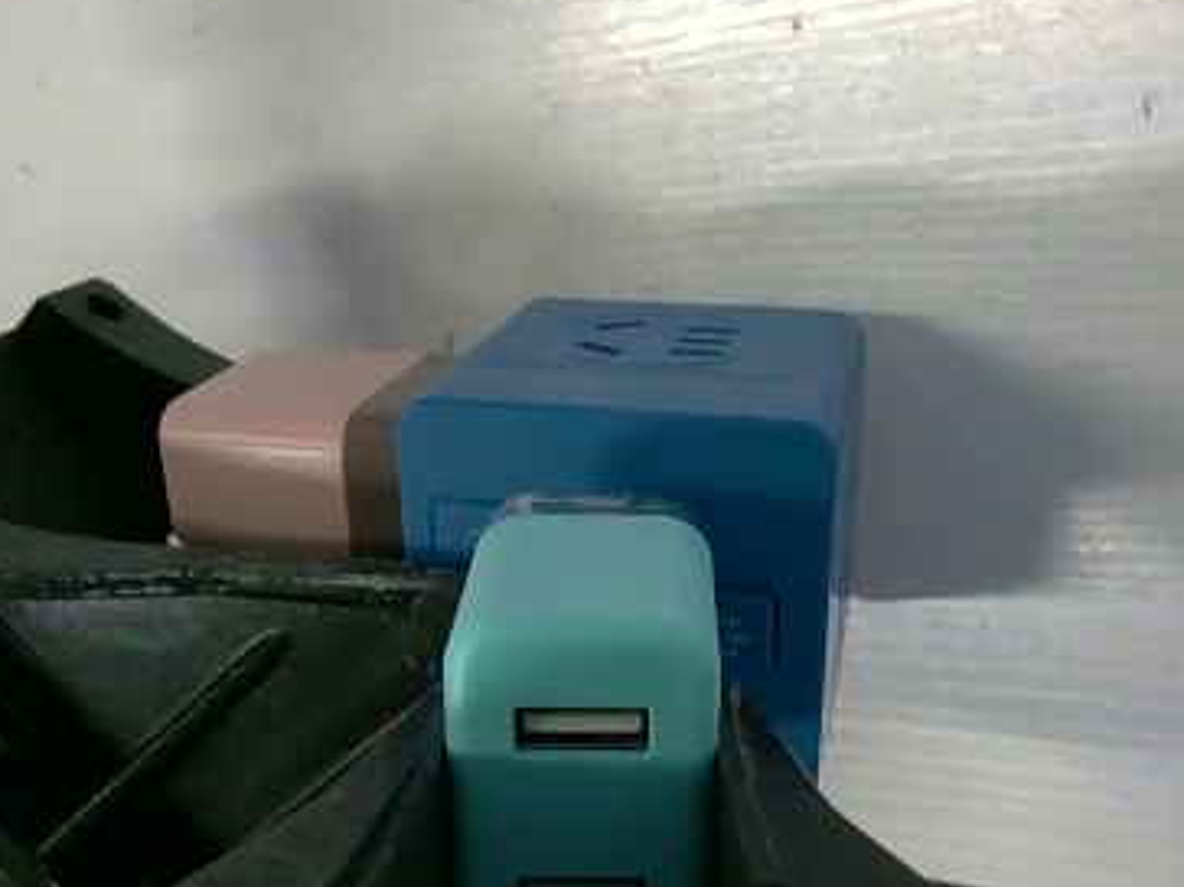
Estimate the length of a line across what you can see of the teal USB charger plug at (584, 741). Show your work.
Real size ≈ 2.5 cm
Opposite edges: (448, 741), (715, 741)
Apparent size = 715 - 448 = 267 px
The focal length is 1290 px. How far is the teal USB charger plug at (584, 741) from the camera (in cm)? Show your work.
Depth = focal length × real size / apparent size = 1290 × 2.5 / 267 = 12.1 cm
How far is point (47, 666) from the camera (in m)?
0.185
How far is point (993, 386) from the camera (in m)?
0.215
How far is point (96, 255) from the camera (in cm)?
33.3
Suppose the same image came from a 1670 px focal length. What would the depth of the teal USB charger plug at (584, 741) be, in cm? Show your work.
Depth = focal length × real size / apparent size = 1670 × 2.5 / 267 = 15.6 cm
